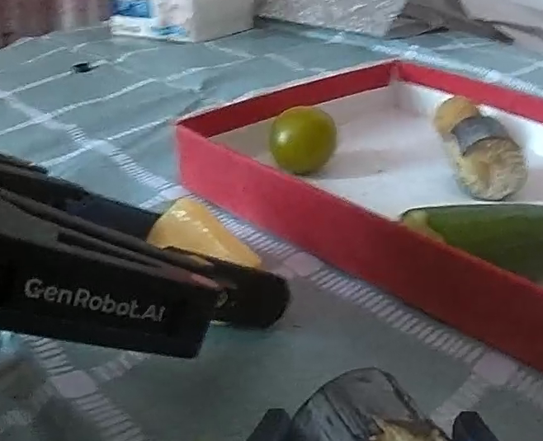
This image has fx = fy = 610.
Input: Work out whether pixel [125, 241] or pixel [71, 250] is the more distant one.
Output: pixel [125, 241]
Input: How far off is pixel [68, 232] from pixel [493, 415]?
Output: 0.134m or so.
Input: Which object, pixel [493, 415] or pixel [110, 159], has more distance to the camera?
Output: Pixel [110, 159], by depth.
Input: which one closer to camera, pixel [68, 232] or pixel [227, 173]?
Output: The nearer one is pixel [68, 232].
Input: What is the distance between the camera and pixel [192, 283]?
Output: 0.142m from the camera.
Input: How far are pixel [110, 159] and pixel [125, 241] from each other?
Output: That's roughly 0.209m.
